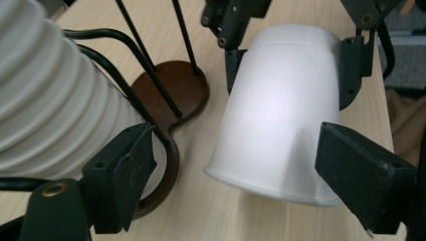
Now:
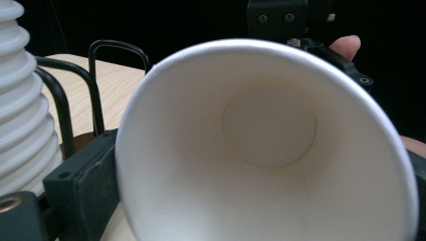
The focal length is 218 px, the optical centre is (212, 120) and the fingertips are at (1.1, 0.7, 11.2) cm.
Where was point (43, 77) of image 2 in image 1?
[88, 54]
